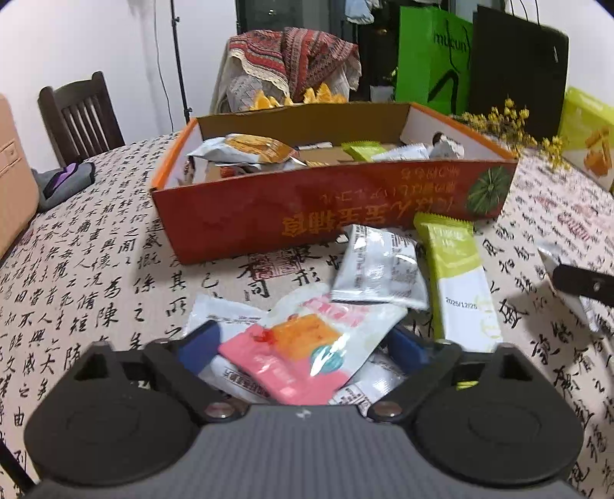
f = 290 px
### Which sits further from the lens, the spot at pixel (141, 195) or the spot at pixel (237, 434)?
spot at pixel (141, 195)

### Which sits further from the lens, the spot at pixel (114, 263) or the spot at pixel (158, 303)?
spot at pixel (114, 263)

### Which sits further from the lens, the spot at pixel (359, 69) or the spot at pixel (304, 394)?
spot at pixel (359, 69)

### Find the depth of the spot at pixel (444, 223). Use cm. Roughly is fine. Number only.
21

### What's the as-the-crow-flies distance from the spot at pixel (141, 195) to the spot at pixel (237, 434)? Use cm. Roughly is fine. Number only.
36

